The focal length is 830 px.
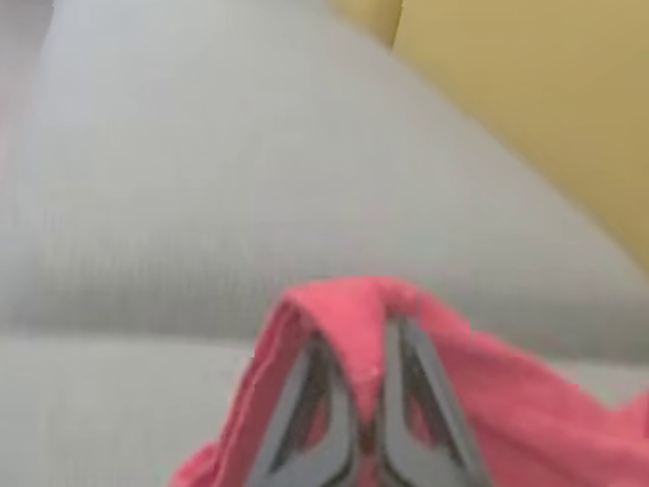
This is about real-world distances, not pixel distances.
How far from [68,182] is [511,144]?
65.6cm

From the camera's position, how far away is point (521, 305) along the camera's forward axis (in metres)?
0.634

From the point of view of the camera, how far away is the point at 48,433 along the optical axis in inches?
12.77

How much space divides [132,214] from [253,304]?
0.110m

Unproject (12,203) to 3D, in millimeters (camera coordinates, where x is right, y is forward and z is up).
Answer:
(-229, 619, 29)

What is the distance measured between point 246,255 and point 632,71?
50.8 centimetres

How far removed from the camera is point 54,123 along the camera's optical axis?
0.751m

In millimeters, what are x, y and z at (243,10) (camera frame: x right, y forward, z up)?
(-124, 1302, 361)

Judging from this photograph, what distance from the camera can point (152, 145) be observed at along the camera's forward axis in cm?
70.6

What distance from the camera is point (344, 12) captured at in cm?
190.2

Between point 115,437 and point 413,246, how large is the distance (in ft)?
1.159

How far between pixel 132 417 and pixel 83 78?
606 millimetres

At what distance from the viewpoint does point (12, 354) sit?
38.1 cm

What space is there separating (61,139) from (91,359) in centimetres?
37.6

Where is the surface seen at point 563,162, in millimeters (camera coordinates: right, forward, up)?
(285, 972, 96)

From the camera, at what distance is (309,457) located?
0.082 meters

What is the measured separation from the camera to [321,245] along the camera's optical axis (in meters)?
0.612

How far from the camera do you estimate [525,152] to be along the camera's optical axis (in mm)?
1065
